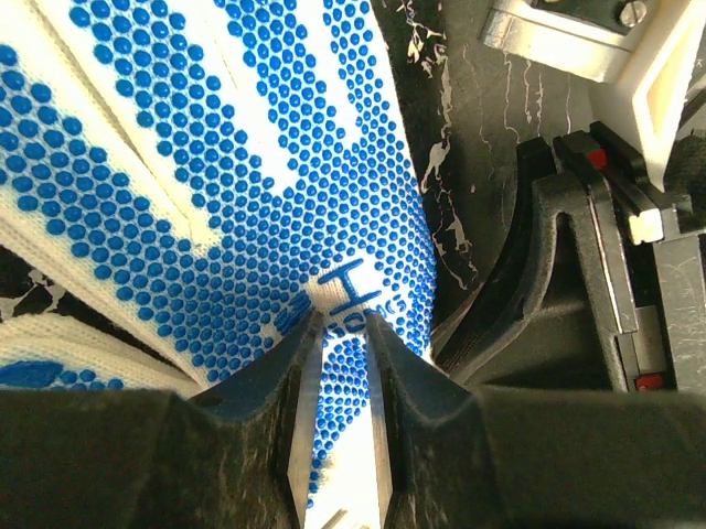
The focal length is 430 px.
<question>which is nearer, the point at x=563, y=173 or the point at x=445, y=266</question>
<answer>The point at x=563, y=173.</answer>
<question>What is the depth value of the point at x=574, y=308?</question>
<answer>Roughly 14 cm.</answer>
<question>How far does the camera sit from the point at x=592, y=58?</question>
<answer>Roughly 11 cm.</answer>
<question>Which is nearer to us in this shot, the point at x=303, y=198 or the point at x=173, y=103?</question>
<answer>The point at x=173, y=103.</answer>
